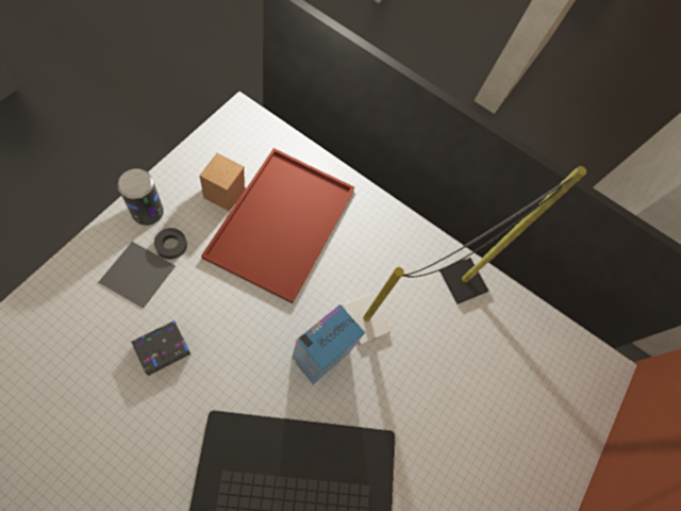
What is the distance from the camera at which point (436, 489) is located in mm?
911

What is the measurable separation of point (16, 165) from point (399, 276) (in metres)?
1.971

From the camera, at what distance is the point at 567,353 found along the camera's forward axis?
3.475ft

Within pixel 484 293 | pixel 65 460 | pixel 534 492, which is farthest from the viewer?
pixel 484 293

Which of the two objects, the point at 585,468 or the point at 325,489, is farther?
the point at 585,468

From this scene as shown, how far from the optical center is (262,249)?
1.047 m

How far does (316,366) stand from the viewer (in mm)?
830

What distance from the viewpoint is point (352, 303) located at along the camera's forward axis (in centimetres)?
101.6

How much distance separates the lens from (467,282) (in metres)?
1.075

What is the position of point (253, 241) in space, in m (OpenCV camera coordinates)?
(-0.186, -0.031, 1.052)

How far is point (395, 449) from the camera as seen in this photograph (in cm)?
92.8

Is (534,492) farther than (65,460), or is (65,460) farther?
(534,492)

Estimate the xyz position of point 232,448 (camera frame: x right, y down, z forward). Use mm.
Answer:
(-193, 345, 876)

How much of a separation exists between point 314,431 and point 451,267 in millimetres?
454

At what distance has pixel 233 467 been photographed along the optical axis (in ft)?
2.834

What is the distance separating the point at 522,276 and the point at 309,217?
57.9cm

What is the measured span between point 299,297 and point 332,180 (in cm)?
29.3

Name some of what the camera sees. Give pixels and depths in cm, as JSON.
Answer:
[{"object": "tile", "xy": [137, 275], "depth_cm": 98.4}, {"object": "box", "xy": [326, 344], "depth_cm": 82.6}, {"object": "tray", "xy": [279, 225], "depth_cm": 107.6}]
